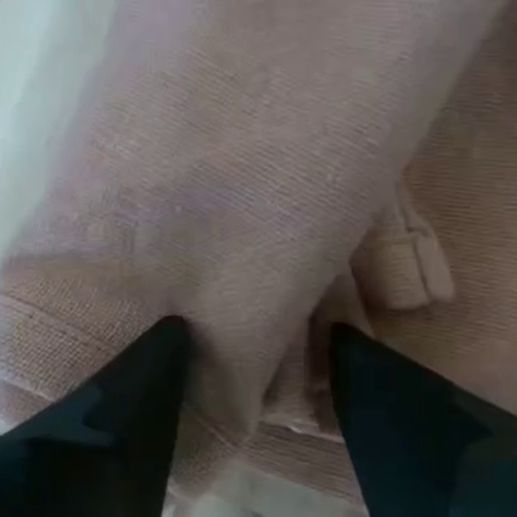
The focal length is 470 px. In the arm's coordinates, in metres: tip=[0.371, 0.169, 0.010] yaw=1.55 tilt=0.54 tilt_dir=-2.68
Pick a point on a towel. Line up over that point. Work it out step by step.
Towel: pixel (249, 310)
Where the gripper would land: (261, 339)
Gap right in the image ≈ 0.000 m
Gap up in the image ≈ 0.007 m
Image right, in the arm's axes = (cos(yaw), sin(yaw)) = (cos(1.55), sin(1.55)) = (0.021, 1.000)
Image up, in the arm's axes = (-sin(yaw), cos(yaw)) = (-1.000, 0.021)
Move = gap right * image right + gap up * image up = 0.000 * (0.021, 1.000) + 0.007 * (-1.000, 0.021) = (-0.007, 0.000) m
New position = tip + move = (0.371, 0.169) + (-0.007, 0.000) = (0.364, 0.169) m
Length of the move = sqrt((-0.007)^2 + 0.000^2) = 0.007 m
Already lined up (within 0.02 m)? 0.007 < 0.02, so yes
